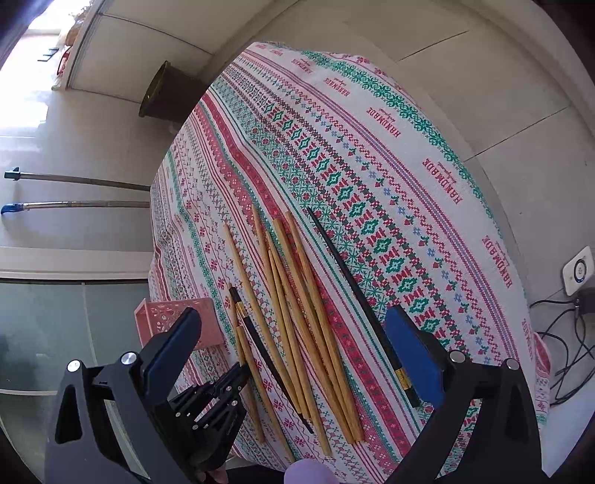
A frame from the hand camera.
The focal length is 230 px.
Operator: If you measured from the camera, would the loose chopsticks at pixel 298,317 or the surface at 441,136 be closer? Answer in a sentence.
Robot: In the comparison between the loose chopsticks at pixel 298,317 and the surface at 441,136, the closer to the camera is the surface at 441,136.
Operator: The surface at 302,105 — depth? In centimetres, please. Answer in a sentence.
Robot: The surface at 302,105 is at a depth of 21.4 centimetres.
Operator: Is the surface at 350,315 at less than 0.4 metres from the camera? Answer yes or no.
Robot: Yes.
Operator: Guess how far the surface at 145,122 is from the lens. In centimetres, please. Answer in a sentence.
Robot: Along the camera's viewing axis, the surface at 145,122 is 80.2 centimetres out.
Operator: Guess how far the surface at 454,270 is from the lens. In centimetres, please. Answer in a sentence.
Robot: The depth of the surface at 454,270 is 13.0 centimetres.
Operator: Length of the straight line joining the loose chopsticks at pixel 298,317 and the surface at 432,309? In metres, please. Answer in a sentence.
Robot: As the crow flies, the loose chopsticks at pixel 298,317 to the surface at 432,309 is 0.120 metres.
